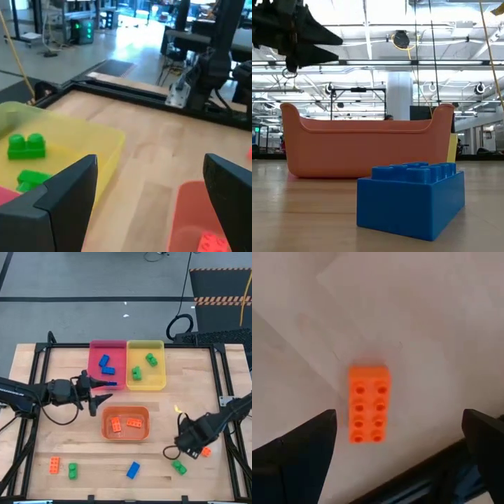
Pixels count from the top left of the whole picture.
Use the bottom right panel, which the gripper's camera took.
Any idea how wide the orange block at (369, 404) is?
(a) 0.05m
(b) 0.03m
b
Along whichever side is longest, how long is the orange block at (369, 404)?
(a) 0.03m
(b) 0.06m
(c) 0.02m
b
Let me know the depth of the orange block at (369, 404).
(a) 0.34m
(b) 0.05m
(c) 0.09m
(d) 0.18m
d
